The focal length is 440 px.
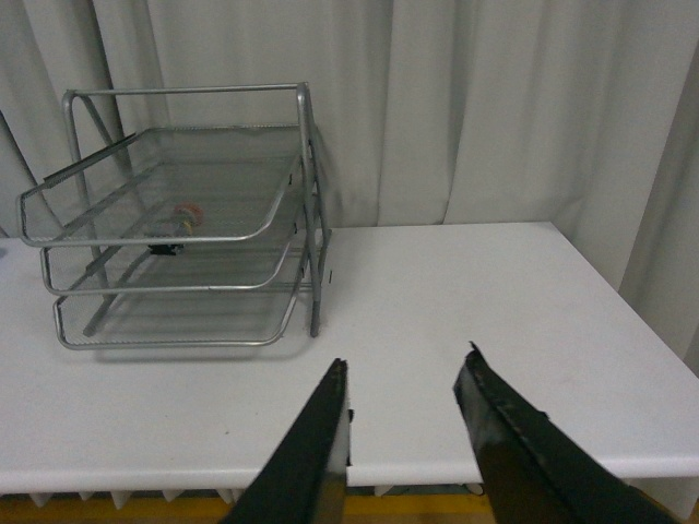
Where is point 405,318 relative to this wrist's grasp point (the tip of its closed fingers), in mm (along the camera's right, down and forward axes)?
(61, 40, 438)

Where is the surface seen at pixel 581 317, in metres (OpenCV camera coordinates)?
(0.284, 0.061, 0.530)

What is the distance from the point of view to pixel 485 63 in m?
0.59

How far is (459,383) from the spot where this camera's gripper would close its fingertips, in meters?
0.02

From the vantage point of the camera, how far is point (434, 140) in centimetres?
66.1

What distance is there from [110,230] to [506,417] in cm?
51.5

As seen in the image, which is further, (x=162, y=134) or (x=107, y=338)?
(x=162, y=134)

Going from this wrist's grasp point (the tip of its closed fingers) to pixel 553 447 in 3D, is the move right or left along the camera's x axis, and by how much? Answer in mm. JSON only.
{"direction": "right", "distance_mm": 24}

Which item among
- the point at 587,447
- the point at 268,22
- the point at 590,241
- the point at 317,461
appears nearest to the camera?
the point at 317,461

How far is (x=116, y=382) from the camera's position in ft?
1.52

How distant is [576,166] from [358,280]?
0.39 metres

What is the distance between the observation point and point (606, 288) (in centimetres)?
57.7

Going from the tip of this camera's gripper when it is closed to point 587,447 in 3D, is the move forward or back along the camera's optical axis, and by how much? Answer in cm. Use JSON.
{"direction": "forward", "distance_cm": 27.5}

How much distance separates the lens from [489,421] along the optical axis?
7.3cm

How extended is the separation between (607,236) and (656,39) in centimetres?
26.9

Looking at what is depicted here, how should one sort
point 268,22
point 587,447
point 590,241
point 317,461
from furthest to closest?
1. point 590,241
2. point 268,22
3. point 587,447
4. point 317,461

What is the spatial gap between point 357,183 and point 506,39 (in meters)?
0.29

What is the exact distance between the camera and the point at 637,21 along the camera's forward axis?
0.56 meters

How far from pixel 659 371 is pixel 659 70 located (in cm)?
38.2

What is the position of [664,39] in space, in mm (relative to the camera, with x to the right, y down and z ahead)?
(394, -285, 540)

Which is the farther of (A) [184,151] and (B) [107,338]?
(A) [184,151]

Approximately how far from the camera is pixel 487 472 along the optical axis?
0.236 ft

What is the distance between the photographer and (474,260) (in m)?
0.65

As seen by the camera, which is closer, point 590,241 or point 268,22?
point 268,22

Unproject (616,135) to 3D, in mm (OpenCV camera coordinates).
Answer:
(381, -188, 616)

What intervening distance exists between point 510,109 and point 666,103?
0.19m

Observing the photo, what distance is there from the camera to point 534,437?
0.07 metres
